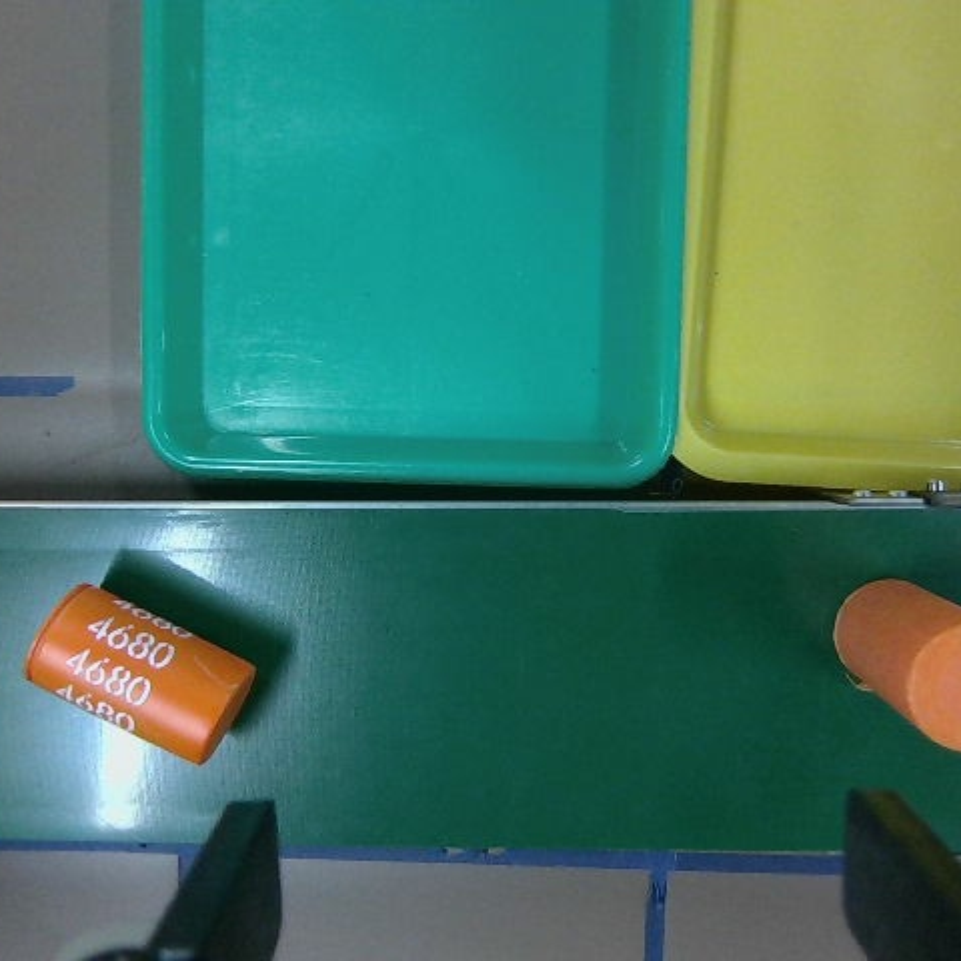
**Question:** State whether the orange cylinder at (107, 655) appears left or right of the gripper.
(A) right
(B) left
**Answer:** (B) left

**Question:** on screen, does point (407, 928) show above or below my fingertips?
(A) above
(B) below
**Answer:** (B) below

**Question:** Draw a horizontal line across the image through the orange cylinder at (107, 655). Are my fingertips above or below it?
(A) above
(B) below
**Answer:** (B) below

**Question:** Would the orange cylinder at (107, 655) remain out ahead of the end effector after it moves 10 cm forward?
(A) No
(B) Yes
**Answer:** (B) Yes

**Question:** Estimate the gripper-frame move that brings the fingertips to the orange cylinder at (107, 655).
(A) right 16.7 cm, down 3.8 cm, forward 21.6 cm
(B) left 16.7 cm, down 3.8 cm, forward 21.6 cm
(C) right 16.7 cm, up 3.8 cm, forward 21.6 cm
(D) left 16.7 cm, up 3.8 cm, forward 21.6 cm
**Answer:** (B) left 16.7 cm, down 3.8 cm, forward 21.6 cm

